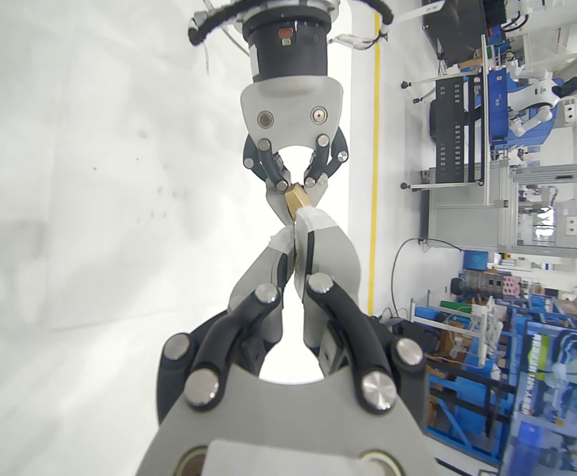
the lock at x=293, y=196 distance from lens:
7.2 inches
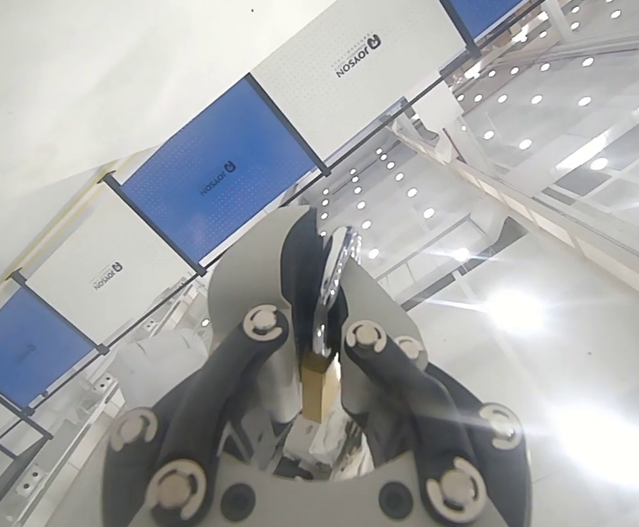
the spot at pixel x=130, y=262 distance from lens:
139.9 inches
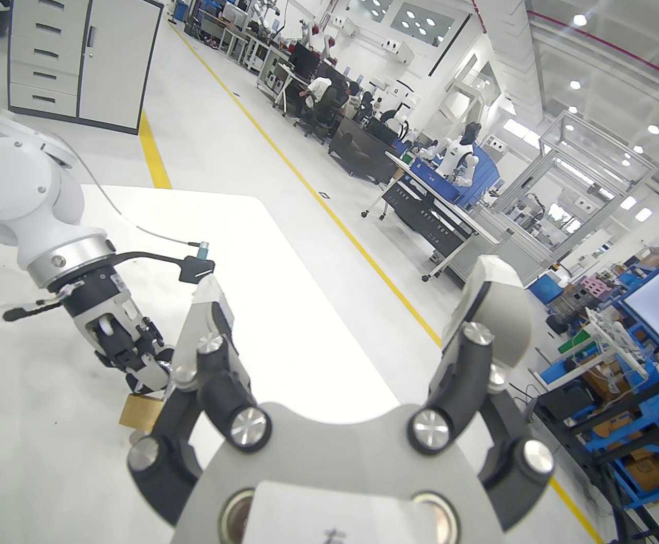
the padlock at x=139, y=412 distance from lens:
10.6 inches
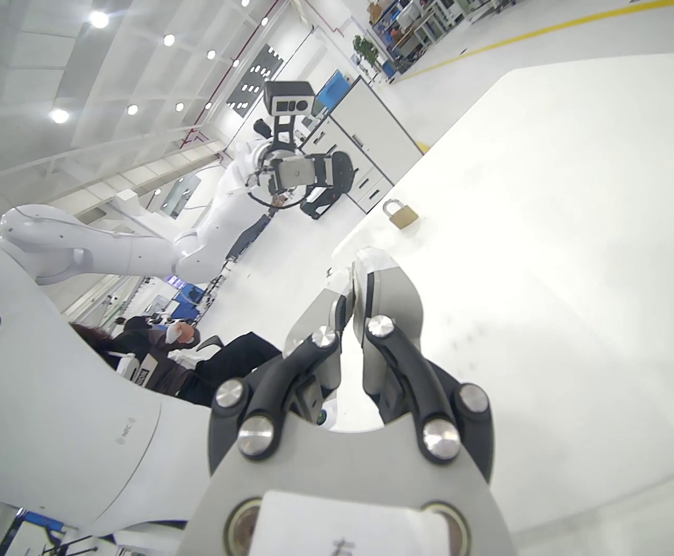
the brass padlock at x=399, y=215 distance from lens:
18.3 inches
